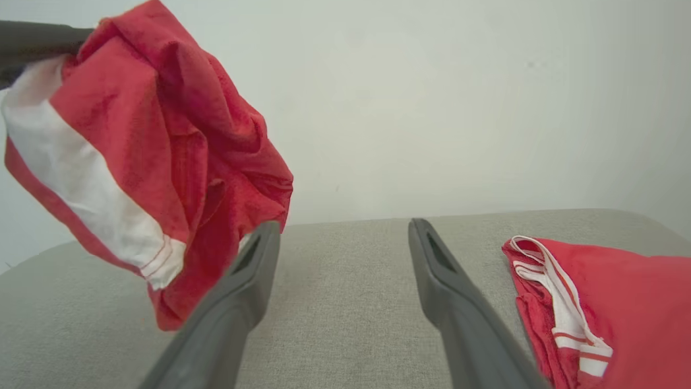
**Question:** the depth at the garment @ (151,151), in mm? Roughly is fine. Answer in JSON.
**Answer:** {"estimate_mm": 185}

**Question:** From the camera's point of view, is the surface at (523,304) or the surface at (43,307) farther away? Answer in JSON.
**Answer:** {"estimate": "surface at (43,307)"}

**Question:** How far off is the garment @ (151,151) from the surface at (16,377), in mm? Roughly is fine. Answer in JSON.
**Answer:** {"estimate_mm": 306}

**Question:** the camera and the surface at (396,13) more than 400 mm apart? Answer in JSON.
**Answer:** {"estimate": true}

**Question:** please estimate depth for the surface at (487,30)
Answer in mm. Roughly is fine. Answer in JSON.
**Answer:** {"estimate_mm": 561}

